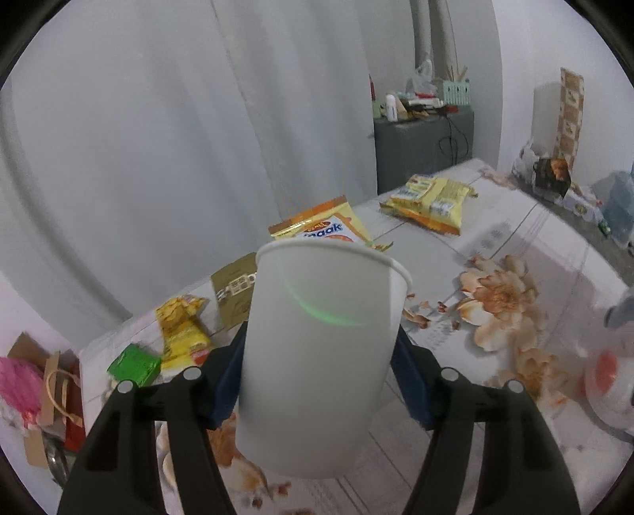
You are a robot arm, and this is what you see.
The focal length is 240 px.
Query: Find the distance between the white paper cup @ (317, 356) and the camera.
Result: Around 7.7 cm.
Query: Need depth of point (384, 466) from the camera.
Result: 11.2 cm from the camera.
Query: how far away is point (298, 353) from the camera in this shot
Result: It's about 7.8 cm away.
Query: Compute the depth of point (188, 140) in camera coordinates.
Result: Close to 58.4 cm.
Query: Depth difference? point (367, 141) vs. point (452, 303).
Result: 65.8 cm.
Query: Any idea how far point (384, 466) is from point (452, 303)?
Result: Looks like 13.7 cm.
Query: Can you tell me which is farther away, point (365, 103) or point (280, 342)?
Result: Point (365, 103) is the farther one.
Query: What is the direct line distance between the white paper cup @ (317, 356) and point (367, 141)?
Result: Somewhere around 93.9 cm.
